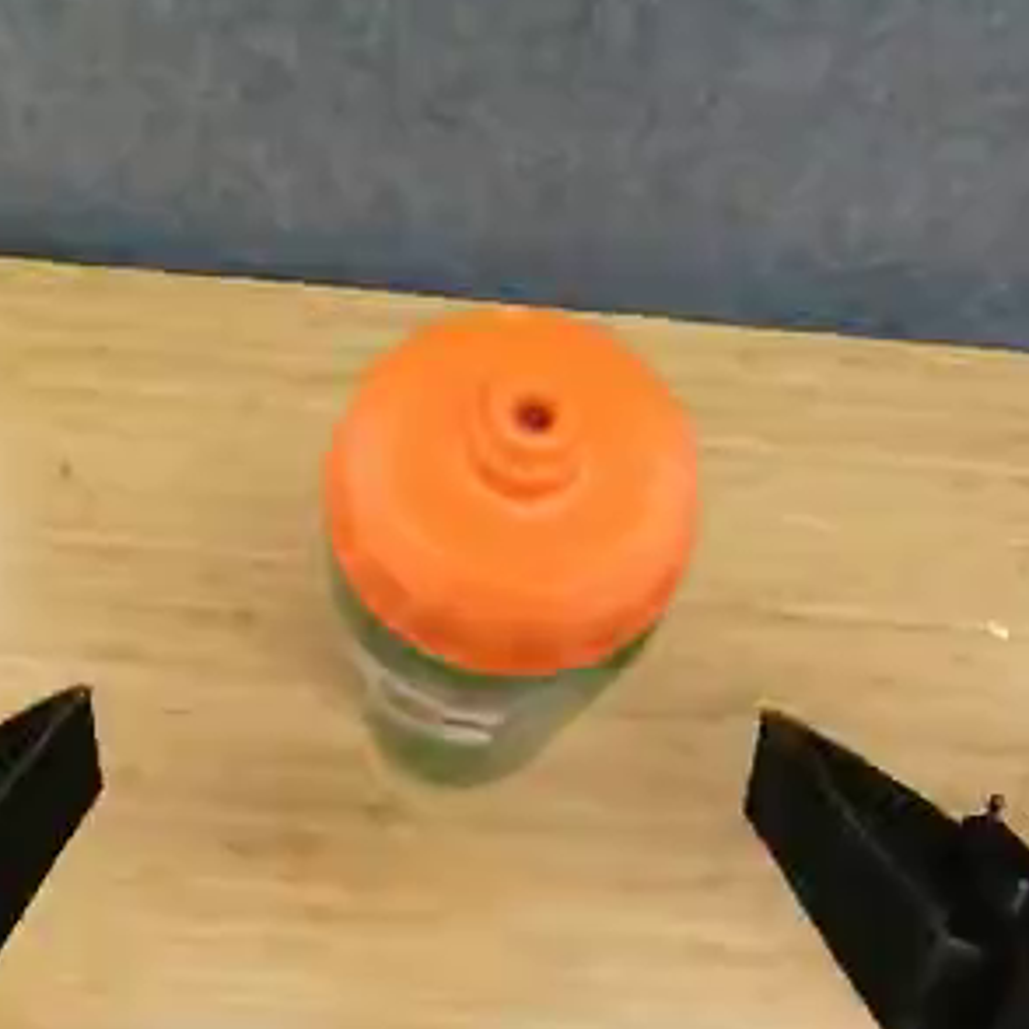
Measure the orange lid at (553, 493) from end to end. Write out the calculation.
Actual size ≈ 6.7 cm
Opposite edges: (327, 493), (694, 493)
Size in the image = 694 − 327 = 367 px
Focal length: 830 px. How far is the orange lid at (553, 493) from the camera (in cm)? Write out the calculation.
Depth = focal length × actual size ÷ size in the image = 830 × 6.7 ÷ 367 = 15.2 cm
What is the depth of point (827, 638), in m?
0.355
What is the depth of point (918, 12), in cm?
29.2
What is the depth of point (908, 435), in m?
0.392
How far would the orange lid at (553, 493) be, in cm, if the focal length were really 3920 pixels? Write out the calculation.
Depth = focal length × actual size ÷ size in the image = 3920 × 6.7 ÷ 367 = 71.6 cm
